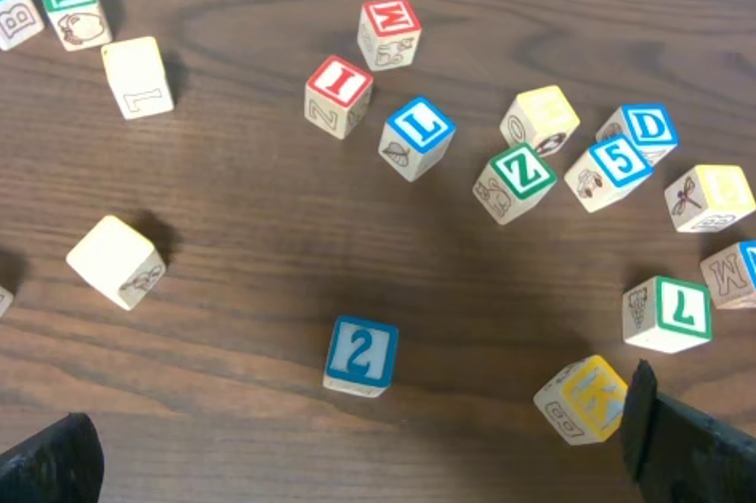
The TCP must translate sideways to align with the yellow block near <593, 391>, by 11.3 centimeters to the right.
The along-axis distance from the fingertips to the yellow block near <593, 391> works out to 12.6 centimeters.
